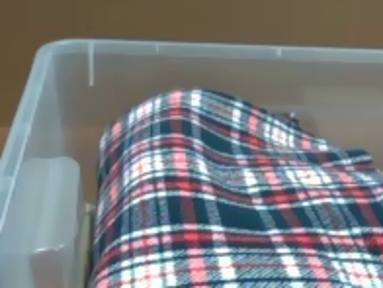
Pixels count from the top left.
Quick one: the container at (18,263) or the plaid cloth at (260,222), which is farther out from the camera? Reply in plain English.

I'd go with the plaid cloth.

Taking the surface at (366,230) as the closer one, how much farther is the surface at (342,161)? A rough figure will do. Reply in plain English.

About 64 millimetres further away.

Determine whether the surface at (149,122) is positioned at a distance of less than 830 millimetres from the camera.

Yep.

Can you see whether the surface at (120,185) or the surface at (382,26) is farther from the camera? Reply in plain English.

It's the surface at (382,26).

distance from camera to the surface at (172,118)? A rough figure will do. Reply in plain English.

Depth: 347 millimetres.

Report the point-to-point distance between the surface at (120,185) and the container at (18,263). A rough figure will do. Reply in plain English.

~95 millimetres

